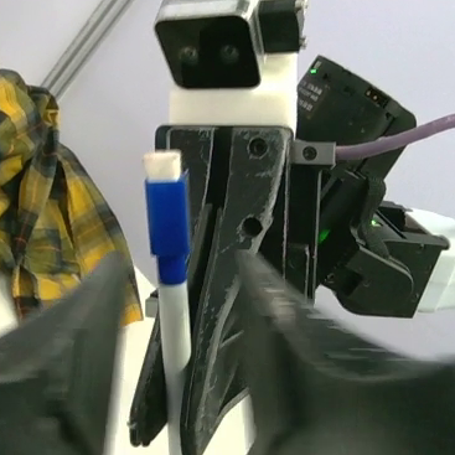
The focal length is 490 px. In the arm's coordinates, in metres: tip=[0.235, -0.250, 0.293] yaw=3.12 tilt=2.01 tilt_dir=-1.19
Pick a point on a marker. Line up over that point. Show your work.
Marker: at (167, 186)
Going straight down, the gripper lands at: (156, 287)
Error right in the picture: about -0.019 m (measured in the arm's xy plane; from this camera angle, the point appears right of the landing spot)
Error up in the picture: about -0.006 m (measured in the arm's xy plane; from this camera angle, the point appears above the landing spot)
Picture right, in the arm's axes = (cos(yaw), sin(yaw)) = (cos(3.12), sin(3.12)) = (-1.000, 0.022)
Picture up, in the arm's axes = (-sin(yaw), cos(yaw)) = (-0.022, -1.000)
Move = error right * picture right + error up * picture up = -0.019 * (-1.000, 0.022) + (-0.006) * (-0.022, -1.000) = (0.019, 0.006) m
Goal = tip + move = (0.235, -0.250) + (0.019, 0.006) = (0.254, -0.244) m
Length of the move = sqrt(0.019^2 + 0.006^2) = 0.01992 m
Lined up already (within 0.02 m)? 0.01992 < 0.02, so yes
